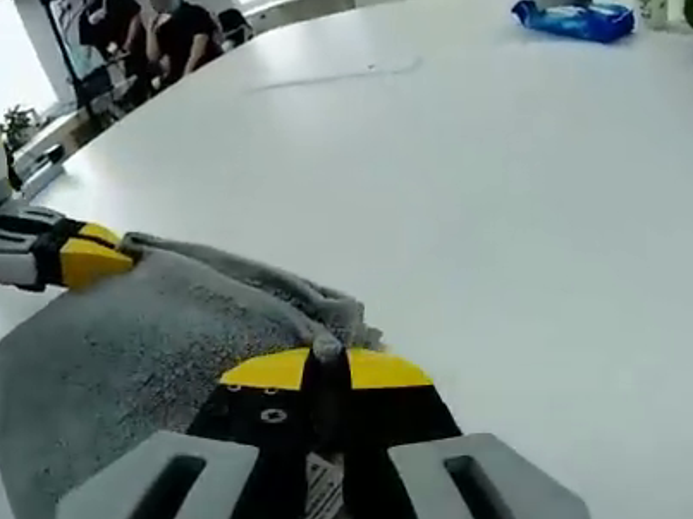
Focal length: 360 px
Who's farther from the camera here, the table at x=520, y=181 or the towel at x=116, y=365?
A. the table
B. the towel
A. the table
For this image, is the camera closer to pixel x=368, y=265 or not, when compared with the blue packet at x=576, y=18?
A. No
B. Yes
B. Yes
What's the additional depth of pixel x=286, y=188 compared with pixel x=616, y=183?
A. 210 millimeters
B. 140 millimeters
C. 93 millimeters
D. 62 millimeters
C. 93 millimeters
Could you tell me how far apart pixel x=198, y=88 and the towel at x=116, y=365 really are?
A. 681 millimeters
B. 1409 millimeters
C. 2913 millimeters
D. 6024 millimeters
A. 681 millimeters
